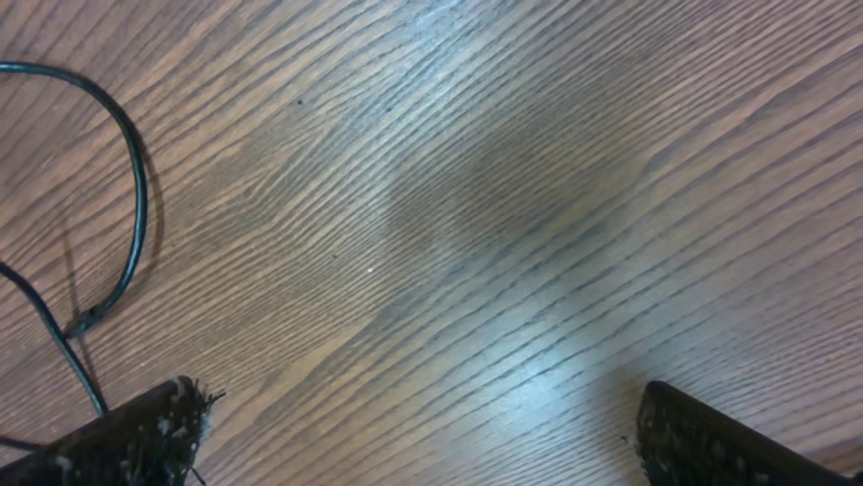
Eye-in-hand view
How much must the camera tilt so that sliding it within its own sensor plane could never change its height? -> 18°
